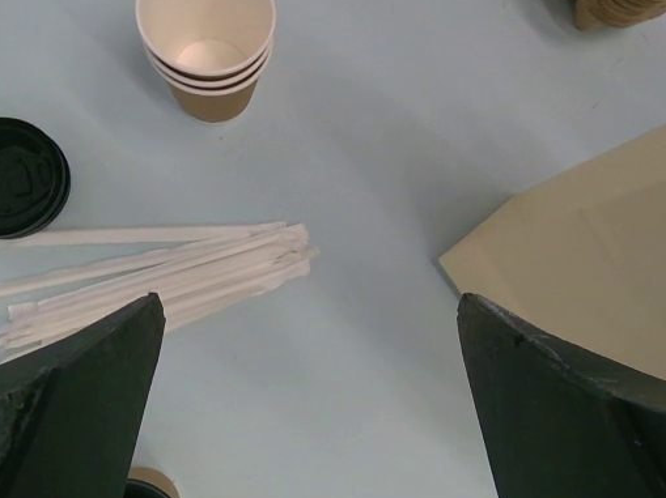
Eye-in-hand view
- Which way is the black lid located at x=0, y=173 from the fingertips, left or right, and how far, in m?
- left 0.238 m
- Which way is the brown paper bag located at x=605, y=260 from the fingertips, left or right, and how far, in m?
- right 0.170 m
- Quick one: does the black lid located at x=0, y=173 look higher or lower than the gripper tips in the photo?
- higher
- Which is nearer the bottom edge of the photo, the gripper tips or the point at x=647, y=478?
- the point at x=647, y=478
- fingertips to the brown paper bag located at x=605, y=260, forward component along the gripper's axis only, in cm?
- about 9.9 cm
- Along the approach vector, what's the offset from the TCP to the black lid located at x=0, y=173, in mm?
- about 211 mm
